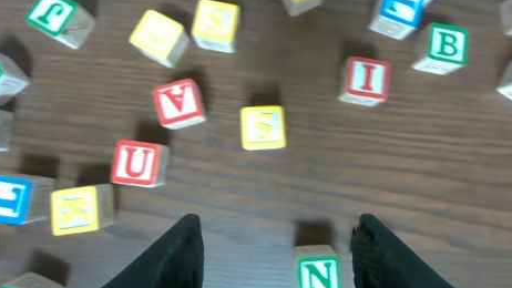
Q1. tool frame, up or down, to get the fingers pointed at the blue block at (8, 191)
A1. Down.

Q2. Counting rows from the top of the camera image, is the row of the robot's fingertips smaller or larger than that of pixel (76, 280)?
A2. Smaller.

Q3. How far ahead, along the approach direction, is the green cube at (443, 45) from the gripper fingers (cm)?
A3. 19.7 cm.

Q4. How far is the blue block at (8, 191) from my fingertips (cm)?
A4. 23.8 cm.

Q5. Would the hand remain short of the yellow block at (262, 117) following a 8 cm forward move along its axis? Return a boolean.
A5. True

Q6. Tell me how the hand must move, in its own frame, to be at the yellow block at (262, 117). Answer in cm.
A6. Left: 0.9 cm, down: 4.9 cm, forward: 16.0 cm.

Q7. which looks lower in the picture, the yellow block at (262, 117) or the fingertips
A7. The fingertips.

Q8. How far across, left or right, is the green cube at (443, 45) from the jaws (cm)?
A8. Right: 12.9 cm.

